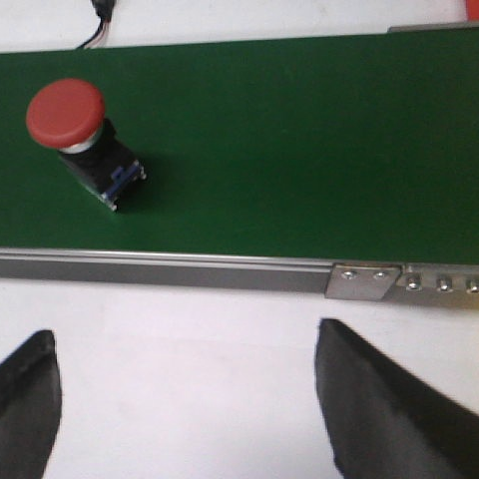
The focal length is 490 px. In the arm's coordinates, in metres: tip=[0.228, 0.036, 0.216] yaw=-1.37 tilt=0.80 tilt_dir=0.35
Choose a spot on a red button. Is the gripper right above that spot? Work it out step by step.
Red button: at (81, 135)
Where the gripper would land: (244, 418)
Gap right in the image ≈ -0.055 m
Gap up in the image ≈ 0.106 m
Image right, in the arm's axes = (cos(yaw), sin(yaw)) = (cos(-1.37), sin(-1.37)) = (0.199, -0.980)
Image up, in the arm's axes = (-sin(yaw), cos(yaw)) = (0.980, 0.199)
Move = gap right × image right + gap up × image up = -0.055 × (0.199, -0.980) + 0.106 × (0.980, 0.199) = (0.093, 0.075) m
Goal = tip + move = (0.228, 0.036) + (0.093, 0.075) = (0.321, 0.111) m
Distance to move = √(0.093² + 0.075²) = 0.119 m
Lined up (within 0.02 m)? 0.119 ≥ 0.02, so no
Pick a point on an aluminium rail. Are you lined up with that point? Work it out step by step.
Aluminium rail: at (165, 268)
Where the gripper would land: (244, 418)
Gap right in the image ≈ -0.040 m
Gap up in the image ≈ 0.081 m
Image right, in the arm's axes = (cos(yaw), sin(yaw)) = (cos(-1.37), sin(-1.37)) = (0.199, -0.980)
Image up, in the arm's axes = (-sin(yaw), cos(yaw)) = (0.980, 0.199)
Move = gap right × image right + gap up × image up = -0.040 × (0.199, -0.980) + 0.081 × (0.980, 0.199) = (0.071, 0.055) m
Goal = tip + move = (0.228, 0.036) + (0.071, 0.055) = (0.299, 0.091) m
Distance to move = √(0.071² + 0.055²) = 0.090 m
Lined up (within 0.02 m)? 0.090 ≥ 0.02, so no
